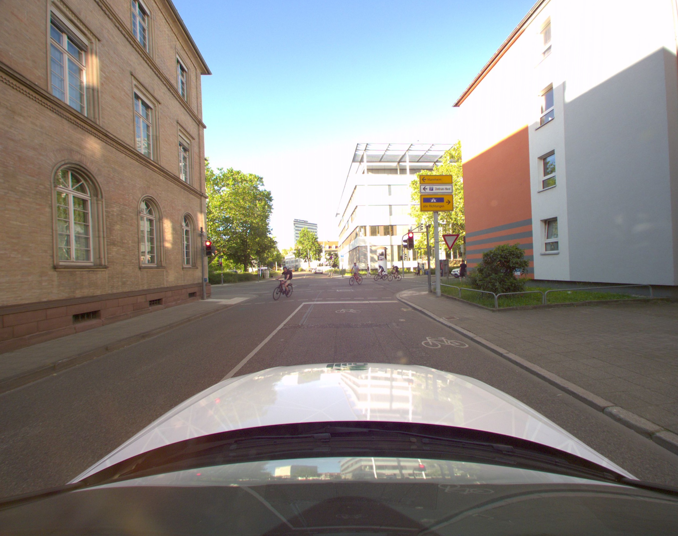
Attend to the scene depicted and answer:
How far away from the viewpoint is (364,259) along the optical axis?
4726 cm

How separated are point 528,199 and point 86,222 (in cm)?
1721

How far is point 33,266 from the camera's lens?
19.3 ft

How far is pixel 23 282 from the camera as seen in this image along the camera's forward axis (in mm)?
5682

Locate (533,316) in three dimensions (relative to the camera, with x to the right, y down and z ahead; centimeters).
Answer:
(493, 128, 659)

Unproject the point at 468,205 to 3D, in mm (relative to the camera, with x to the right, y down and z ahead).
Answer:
(8228, -3976, 16702)

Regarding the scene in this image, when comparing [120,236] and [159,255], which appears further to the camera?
[159,255]

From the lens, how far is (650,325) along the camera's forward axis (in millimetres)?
5107

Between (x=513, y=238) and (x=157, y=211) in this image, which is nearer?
(x=157, y=211)

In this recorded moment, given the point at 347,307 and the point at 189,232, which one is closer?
the point at 347,307

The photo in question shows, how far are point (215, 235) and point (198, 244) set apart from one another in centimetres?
1972

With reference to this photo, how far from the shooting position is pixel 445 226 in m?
41.0

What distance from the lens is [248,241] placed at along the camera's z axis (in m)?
39.4

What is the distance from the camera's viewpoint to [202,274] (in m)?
14.1

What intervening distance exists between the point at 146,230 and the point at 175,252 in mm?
1840

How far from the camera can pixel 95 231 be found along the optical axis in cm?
775

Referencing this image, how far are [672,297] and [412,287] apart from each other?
11255 millimetres

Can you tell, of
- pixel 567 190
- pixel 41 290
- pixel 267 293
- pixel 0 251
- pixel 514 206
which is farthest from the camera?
pixel 267 293

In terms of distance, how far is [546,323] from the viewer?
5.83 m

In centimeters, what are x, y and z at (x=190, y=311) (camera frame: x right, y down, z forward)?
(-612, 175, 1013)

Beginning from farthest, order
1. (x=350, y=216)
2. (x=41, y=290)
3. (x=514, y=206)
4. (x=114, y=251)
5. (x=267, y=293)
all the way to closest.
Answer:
(x=350, y=216)
(x=267, y=293)
(x=514, y=206)
(x=114, y=251)
(x=41, y=290)

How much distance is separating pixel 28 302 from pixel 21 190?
250 cm

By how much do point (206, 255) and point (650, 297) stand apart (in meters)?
17.8
